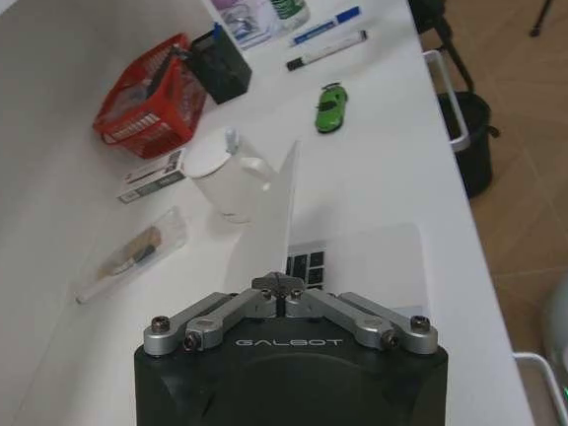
Is the blue pen located at (352, 12) or the tiny green toy car located at (330, 110) the nearer one?
=> The tiny green toy car
Could you tell me the width of the tiny green toy car located at (330, 110)?
=> 35 mm
How far is the tiny green toy car located at (330, 110) to the blue pen located at (352, 12)?
=> 281 mm
